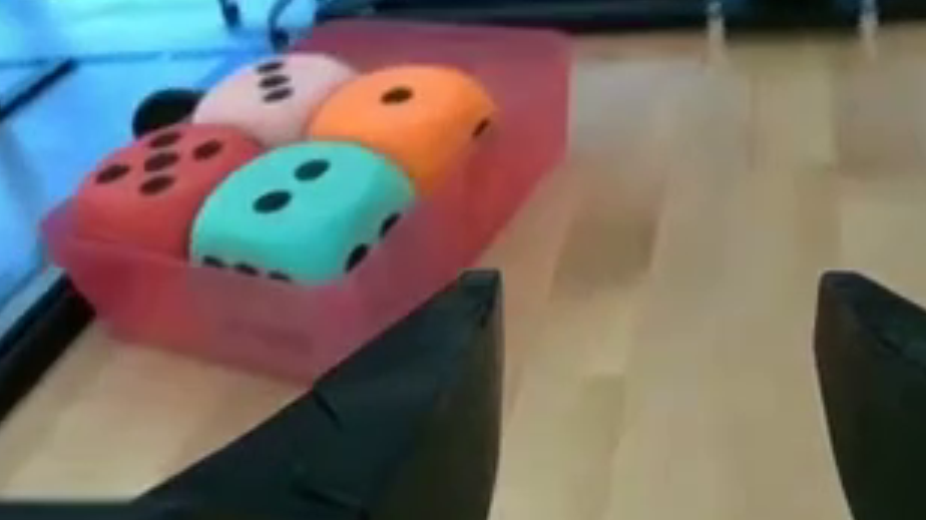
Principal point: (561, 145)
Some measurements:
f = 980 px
With the camera at the origin and axes x forward, y left, z up, what are the coordinates of the blue die in mm?
(411, 113, -30)

